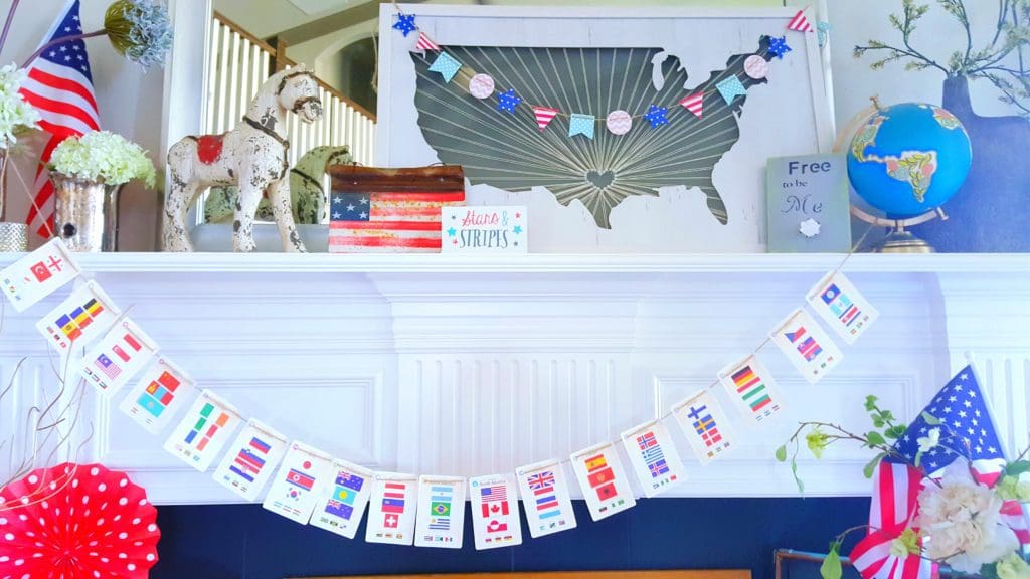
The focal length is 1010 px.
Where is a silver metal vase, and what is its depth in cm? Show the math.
Location: (86, 213)
Edges: (54, 171), (105, 250)
Size in the image = sqrt((105 - 54)^2 + (250 - 171)^2) = 94 px
Real size: about 15.8 cm
Distance from the camera = focal length * real size / size in the image = 1010 * 15.8 / 94 = 169.8 cm
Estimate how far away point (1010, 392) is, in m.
1.712
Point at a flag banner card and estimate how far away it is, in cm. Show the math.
Location: (203, 430)
Edges: (182, 459), (224, 401)
Size in the image = sqrt((224 - 182)^2 + (459 - 401)^2) = 72 px
Real size: about 11.8 cm
Distance from the camera = focal length * real size / size in the image = 1010 * 11.8 / 72 = 165.5 cm
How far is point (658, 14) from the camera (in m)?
1.870
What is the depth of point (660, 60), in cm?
185.9
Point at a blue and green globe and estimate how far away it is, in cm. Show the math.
Location: (909, 159)
Edges: (851, 183), (969, 135)
Size in the image = sqrt((969 - 851)^2 + (183 - 135)^2) = 127 px
Real size: about 21.1 cm
Distance from the camera = focal length * real size / size in the image = 1010 * 21.1 / 127 = 167.8 cm
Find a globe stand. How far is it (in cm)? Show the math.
Location: (900, 232)
Edges: (851, 213), (946, 220)
Size in the image = sqrt((946 - 851)^2 + (220 - 213)^2) = 95 px
Real size: about 16.3 cm
Distance from the camera = focal length * real size / size in the image = 1010 * 16.3 / 95 = 173.3 cm
